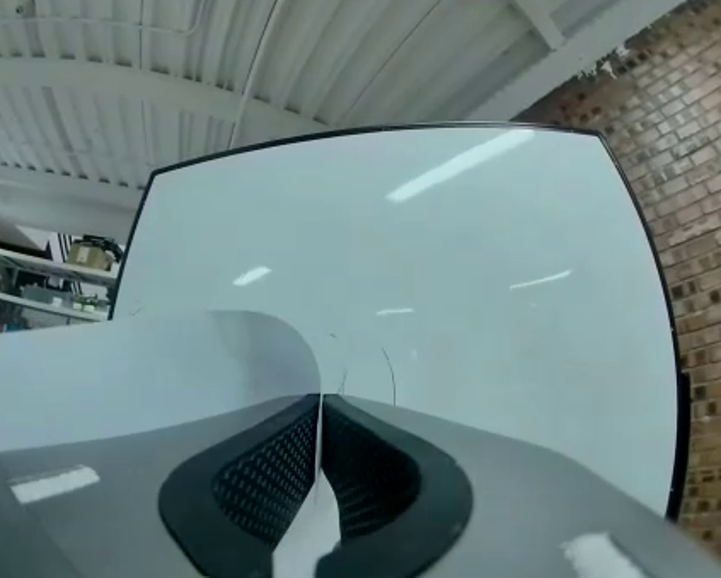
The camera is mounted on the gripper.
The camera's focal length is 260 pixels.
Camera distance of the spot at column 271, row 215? 44.8 centimeters.
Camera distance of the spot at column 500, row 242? 40.4 centimeters.
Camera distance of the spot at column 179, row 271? 42.6 centimeters.
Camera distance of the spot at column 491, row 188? 43.5 centimeters.
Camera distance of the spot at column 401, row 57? 124.4 centimeters.
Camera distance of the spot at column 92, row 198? 203.0 centimeters.
